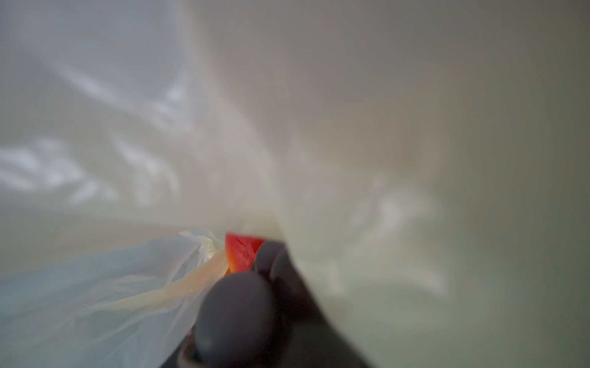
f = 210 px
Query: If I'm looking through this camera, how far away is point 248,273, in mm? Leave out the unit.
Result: 76
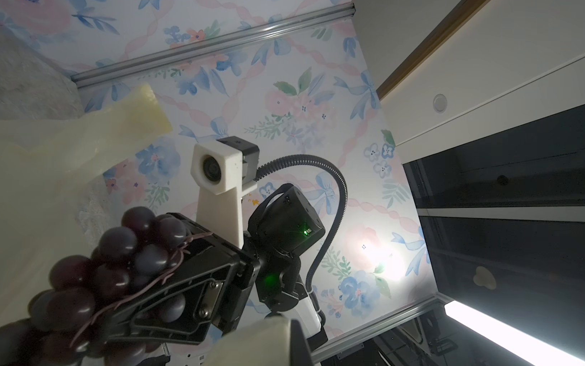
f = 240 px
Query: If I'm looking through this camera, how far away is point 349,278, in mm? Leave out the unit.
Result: 825
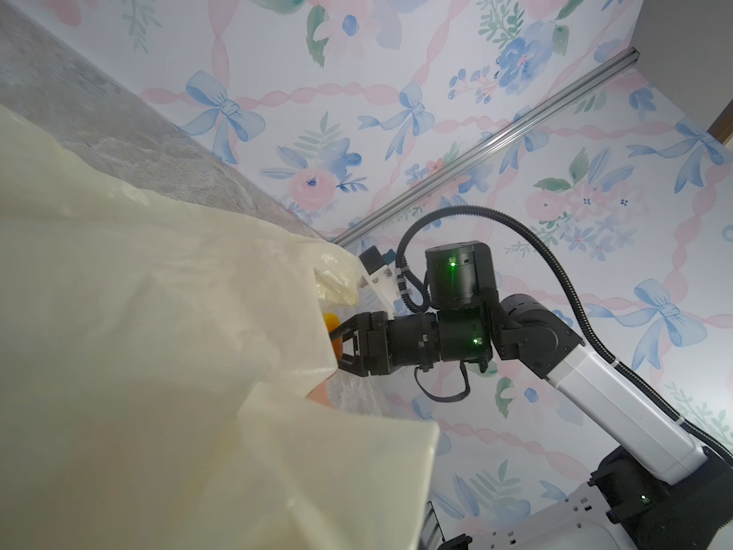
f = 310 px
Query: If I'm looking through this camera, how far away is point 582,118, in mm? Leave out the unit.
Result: 822
